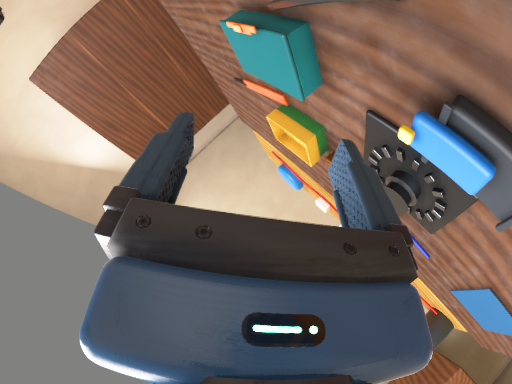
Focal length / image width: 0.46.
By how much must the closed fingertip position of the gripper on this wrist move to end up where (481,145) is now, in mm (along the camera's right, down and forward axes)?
(214, -13, 1)

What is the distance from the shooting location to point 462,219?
287 mm

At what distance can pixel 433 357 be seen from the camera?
0.94 metres

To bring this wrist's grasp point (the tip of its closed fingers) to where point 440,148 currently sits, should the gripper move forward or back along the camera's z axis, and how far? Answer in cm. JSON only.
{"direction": "forward", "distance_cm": 3.7}

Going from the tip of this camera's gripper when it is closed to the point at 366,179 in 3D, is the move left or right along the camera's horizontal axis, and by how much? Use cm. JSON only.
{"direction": "right", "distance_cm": 5.1}

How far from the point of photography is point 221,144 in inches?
100.19

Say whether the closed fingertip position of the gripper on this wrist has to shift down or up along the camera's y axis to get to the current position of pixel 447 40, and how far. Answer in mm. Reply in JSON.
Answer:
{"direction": "up", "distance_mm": 107}

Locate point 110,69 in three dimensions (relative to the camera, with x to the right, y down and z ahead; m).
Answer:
(-0.897, -0.755, 1.120)

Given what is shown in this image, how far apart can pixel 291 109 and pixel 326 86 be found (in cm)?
19.5

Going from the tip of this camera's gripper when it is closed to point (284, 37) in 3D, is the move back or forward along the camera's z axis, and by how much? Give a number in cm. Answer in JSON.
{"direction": "forward", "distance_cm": 11.8}

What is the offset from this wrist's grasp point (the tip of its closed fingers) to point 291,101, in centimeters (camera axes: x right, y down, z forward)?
(8.2, -19.4, 40.4)

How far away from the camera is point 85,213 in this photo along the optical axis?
7.120 feet

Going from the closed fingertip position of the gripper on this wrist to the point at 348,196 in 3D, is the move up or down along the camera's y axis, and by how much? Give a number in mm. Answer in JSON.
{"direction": "down", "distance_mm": 35}

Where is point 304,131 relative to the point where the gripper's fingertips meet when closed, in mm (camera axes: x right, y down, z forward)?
(106, -108, 377)

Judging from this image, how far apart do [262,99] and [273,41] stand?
428 millimetres

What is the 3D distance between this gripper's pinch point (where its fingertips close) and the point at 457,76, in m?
0.21

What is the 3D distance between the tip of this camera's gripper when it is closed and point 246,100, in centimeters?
78.5

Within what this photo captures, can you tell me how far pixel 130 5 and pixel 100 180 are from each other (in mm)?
1754

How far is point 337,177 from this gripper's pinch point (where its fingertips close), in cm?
5.1

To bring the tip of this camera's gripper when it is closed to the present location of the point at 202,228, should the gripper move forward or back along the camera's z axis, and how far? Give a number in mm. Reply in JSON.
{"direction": "back", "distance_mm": 87}
